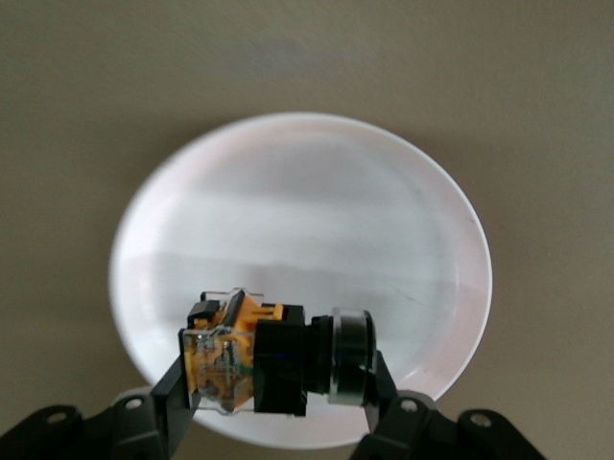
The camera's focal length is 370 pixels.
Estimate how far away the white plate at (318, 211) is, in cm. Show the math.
Physical span ≈ 17.5 cm
Edge pixels: (115, 241), (489, 262)
Span in pixels = √((489 - 115)² + (262 - 241)²) = 375 px
Depth = focal length × physical span / span in pixels = 370 × 17.5 / 375 = 17.3 cm
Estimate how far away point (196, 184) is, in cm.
17.5
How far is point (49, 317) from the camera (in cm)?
20.5
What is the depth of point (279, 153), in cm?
17.3
